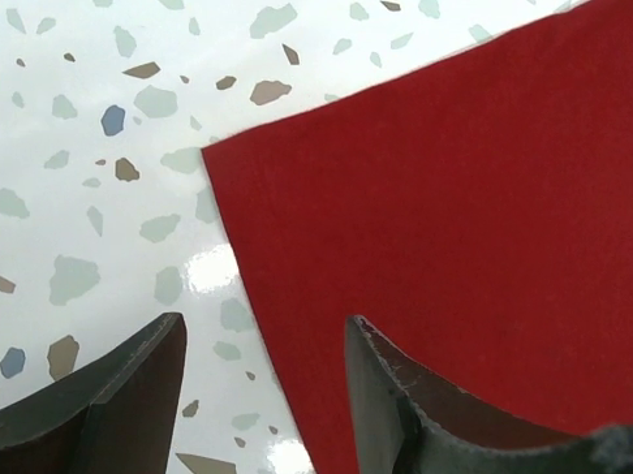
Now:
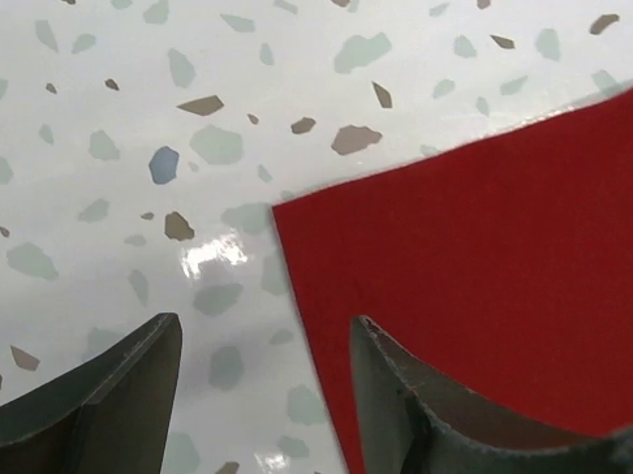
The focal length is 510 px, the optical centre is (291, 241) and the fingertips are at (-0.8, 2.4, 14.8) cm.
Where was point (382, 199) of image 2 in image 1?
[293, 139]
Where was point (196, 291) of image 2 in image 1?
[141, 222]
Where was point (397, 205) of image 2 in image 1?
[306, 143]
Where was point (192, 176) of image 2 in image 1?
[136, 128]
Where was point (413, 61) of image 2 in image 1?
[316, 25]
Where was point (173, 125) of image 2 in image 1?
[120, 87]
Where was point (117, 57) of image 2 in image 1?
[73, 35]
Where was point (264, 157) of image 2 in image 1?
[195, 110]
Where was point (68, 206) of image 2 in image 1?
[36, 157]
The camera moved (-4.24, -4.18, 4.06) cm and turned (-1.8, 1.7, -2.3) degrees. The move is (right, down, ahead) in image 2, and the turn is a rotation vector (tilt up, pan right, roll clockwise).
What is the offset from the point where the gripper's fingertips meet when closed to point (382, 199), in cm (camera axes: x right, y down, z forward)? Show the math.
Same point in image 1: (293, 139)
Lens distortion: small
With the camera's turn undone = (293, 139) rotated by (1.8, -1.7, 2.3) degrees = (282, 122)
Shift in x = 282 - 382 = -100 px
Pixels from centre = 282 - 291 = -9 px
Depth = (focal length × move right - pixels from centre × move ahead) / shift = (510 × (-4.24) - (-9) × 4.06) / (-100) = (-2162.4 - (-36.54)) / (-100) = -2125.86 / (-100) = 21.3 cm
Right of the camera = (x - centre x) × depth / focal length = (382 - 291) × 21.3 / 510 = 3.8 cm
Down from the camera = (y - centre y) × depth / focal length = (199 - 241) × 21.3 / 510 = -1.8 cm
Offset = (right, down, depth) - fingertips = (3.8, -1.8, 21.3) - (-0.8, 2.4, 14.8) = (4.6, -4.2, 6.5) cm
Would closing now pinch that exact spot? no
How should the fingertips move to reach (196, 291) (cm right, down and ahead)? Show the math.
Same point in image 1: (141, 222)
Lens distortion: small
With the camera's turn undone = (141, 222) rotated by (1.8, -1.7, 2.3) degrees = (125, 199)
Shift in y = 199 - 291 = -92 px
Pixels from centre = 199 - 241 = -42 px
Depth = (focal length × move down - pixels from centre × move ahead) / shift = (510 × (-4.18) - (-42) × 4.06) / (-92) = (-2131.8 - (-170.52)) / (-92) = -1961.28 / (-92) = 21.3 cm
Right of the camera = (x - centre x) × depth / focal length = (196 - 291) × 21.3 / 510 = -4.0 cm
Down from the camera = (y - centre y) × depth / focal length = (291 - 241) × 21.3 / 510 = 2.1 cm
Offset = (right, down, depth) - fingertips = (-4.0, 2.1, 21.3) - (-0.8, 2.4, 14.8) = (-3.2, -0.3, 6.5) cm
Would closing now pinch that exact spot? no
